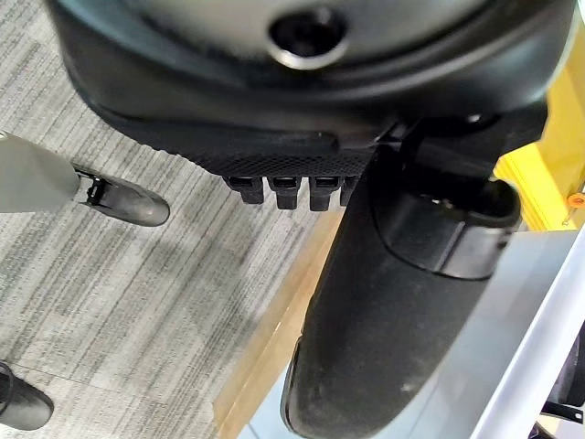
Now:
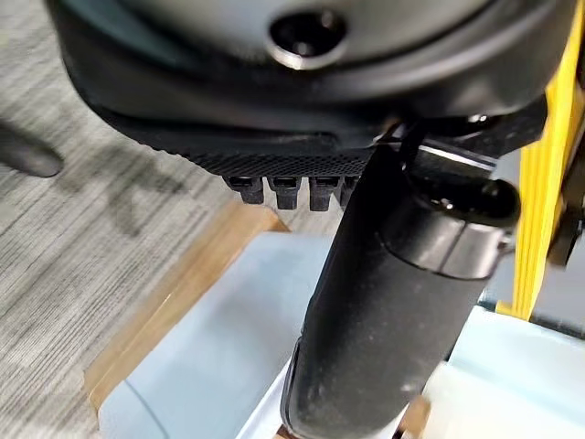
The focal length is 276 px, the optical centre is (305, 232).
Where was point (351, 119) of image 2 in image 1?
on the gripper
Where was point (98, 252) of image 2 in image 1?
[209, 286]
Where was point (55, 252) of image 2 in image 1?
[174, 291]
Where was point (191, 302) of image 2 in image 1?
hidden
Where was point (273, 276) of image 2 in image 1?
hidden
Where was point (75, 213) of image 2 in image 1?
[185, 252]
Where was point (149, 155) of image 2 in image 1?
hidden
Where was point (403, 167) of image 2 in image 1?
on the gripper
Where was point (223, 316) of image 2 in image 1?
hidden
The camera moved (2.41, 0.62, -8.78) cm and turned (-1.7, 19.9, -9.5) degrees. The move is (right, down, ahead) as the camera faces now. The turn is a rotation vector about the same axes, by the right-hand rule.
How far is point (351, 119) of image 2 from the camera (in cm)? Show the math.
In image 1: it moves with the camera, so can't triangulate
Estimated depth ≈ 5.3 cm
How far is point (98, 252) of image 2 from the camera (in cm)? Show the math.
In image 1: (209, 286)
Lens distortion: small
Corrected for the turn = (209, 286) rotated by (1.7, -19.9, 9.5) degrees = (73, 259)
Disparity in x = 73 - 98 = -25 px
Pixels from centre = 73 - 305 = -232 px
Depth = (focal length * move right - pixels from centre * move ahead) / disparity = (276 * 2.41 - (-232) * (-8.78)) / (-25) = (665.16 - 2036.96) / (-25) = -1371.8 / (-25) = 54.9 cm
